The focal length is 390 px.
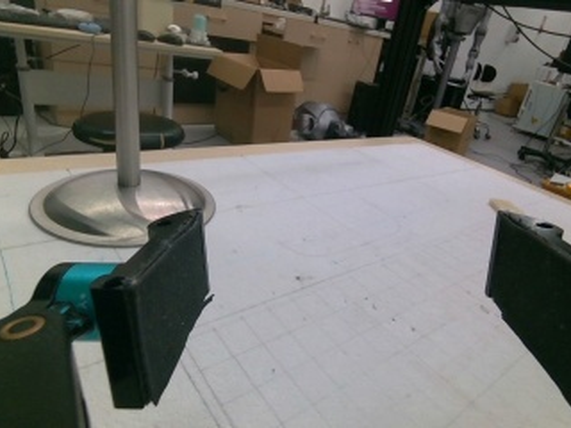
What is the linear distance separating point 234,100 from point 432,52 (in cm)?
206.7

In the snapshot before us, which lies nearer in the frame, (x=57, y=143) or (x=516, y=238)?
(x=516, y=238)

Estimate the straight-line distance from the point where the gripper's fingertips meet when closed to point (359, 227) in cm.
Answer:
27.8

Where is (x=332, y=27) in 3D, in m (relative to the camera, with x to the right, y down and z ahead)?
(0.362, -1.414, 2.906)

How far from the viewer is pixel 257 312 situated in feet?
0.843

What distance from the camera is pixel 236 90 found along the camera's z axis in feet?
7.813

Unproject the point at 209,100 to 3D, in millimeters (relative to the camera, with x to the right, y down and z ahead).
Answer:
(-520, -786, 2721)

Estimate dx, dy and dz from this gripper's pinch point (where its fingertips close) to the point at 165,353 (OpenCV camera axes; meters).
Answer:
(-0.040, 0.019, -0.037)

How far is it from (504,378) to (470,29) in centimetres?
352.4

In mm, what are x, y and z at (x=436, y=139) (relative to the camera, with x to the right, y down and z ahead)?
(1165, -571, 2911)

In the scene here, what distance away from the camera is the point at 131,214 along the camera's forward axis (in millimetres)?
330

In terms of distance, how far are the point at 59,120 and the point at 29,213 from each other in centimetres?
236.5

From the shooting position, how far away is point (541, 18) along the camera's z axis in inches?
181.74

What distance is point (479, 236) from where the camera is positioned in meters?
0.409

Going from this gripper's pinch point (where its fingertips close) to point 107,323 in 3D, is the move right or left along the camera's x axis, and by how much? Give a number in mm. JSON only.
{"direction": "left", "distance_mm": 46}

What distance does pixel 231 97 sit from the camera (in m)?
2.453

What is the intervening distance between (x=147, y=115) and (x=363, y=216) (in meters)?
1.138

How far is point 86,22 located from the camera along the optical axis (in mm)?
1524

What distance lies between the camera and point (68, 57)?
1.937 metres

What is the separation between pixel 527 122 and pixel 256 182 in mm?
4436

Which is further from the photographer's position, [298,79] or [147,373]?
[298,79]

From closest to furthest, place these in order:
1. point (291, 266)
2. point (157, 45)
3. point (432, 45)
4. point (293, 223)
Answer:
point (291, 266), point (293, 223), point (157, 45), point (432, 45)

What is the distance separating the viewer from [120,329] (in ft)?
0.215

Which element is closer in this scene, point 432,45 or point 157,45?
point 157,45

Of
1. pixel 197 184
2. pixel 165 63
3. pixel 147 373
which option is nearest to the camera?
pixel 147 373

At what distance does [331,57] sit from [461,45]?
1393 millimetres

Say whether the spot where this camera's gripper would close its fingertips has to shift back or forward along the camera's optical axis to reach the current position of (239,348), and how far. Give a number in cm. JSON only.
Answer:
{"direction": "forward", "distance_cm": 11.6}
